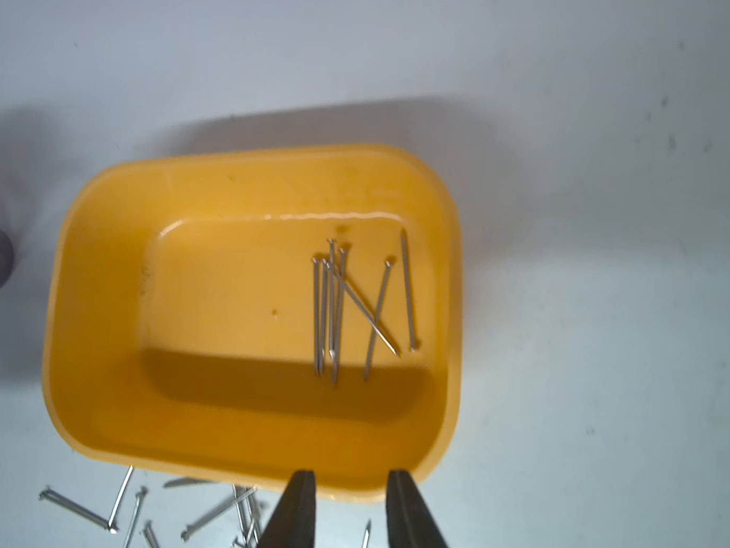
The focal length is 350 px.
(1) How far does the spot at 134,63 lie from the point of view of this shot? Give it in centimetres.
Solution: 30.6
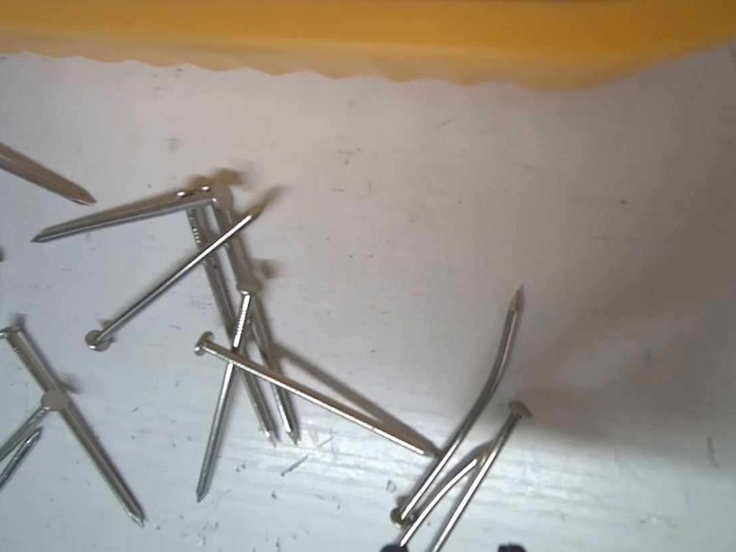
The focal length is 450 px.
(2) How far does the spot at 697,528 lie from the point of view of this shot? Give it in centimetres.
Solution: 10.5
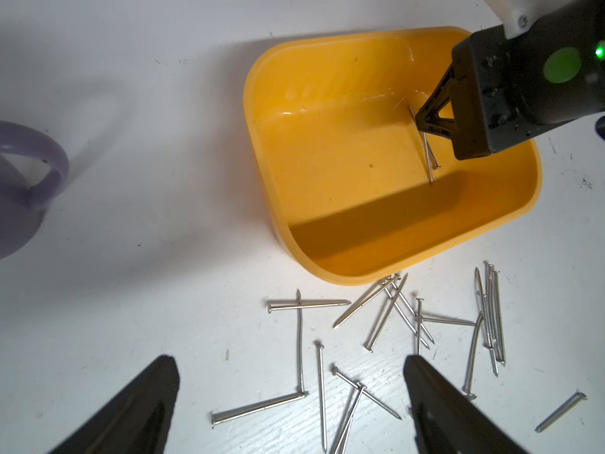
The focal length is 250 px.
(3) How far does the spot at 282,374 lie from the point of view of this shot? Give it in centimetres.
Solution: 20.2
